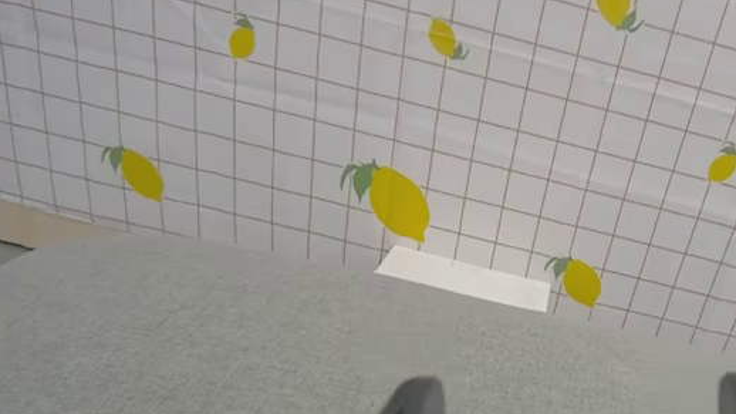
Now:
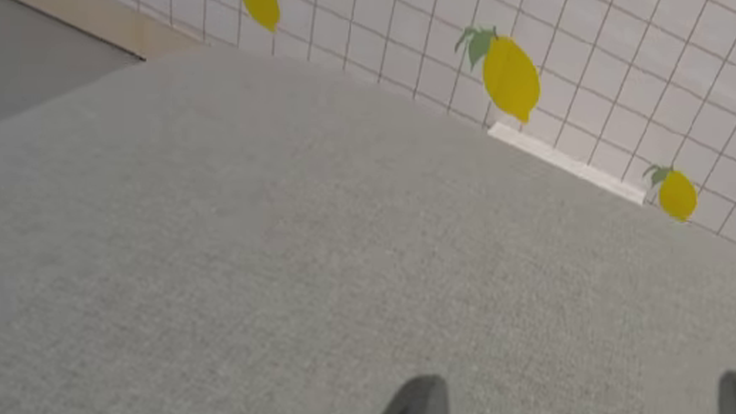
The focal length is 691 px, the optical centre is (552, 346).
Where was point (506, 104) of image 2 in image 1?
[400, 228]
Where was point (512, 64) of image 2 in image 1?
[397, 190]
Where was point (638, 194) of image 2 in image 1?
[544, 287]
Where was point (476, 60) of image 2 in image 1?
[362, 193]
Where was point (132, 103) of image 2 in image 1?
out of view
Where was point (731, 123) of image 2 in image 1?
[615, 206]
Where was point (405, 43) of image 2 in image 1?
[291, 189]
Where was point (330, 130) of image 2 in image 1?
[188, 298]
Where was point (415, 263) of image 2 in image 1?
out of view
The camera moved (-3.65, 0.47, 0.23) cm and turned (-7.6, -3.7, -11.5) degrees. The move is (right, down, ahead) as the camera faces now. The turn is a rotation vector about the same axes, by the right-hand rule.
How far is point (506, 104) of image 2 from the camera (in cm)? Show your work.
Same point in image 1: (400, 228)
Lens distortion: small
Without the rotation = (400, 228) rotated by (7.6, 3.7, 11.5) degrees = (478, 109)
Parallax in x = 478 - 506 = -28 px
Pixels from centre = 478 - 552 = -74 px
Depth = (focal length × move right - pixels from centre × move ahead) / parallax = (691 × (-3.65) - (-74) × 0.23) / (-28) = (-2522.15 - (-17.02)) / (-28) = -2505.13 / (-28) = 89.5 cm
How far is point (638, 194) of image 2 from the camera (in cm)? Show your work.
Same point in image 1: (544, 287)
Lens distortion: small
Without the rotation = (544, 287) rotated by (7.6, 3.7, 11.5) degrees = (610, 198)
Parallax in x = 610 - 638 = -28 px
Pixels from centre = 610 - 552 = 58 px
Depth = (focal length × move right - pixels from centre × move ahead) / parallax = (691 × (-3.65) - 58 × 0.23) / (-28) = (-2522.15 - 13.34) / (-28) = -2535.49 / (-28) = 90.6 cm
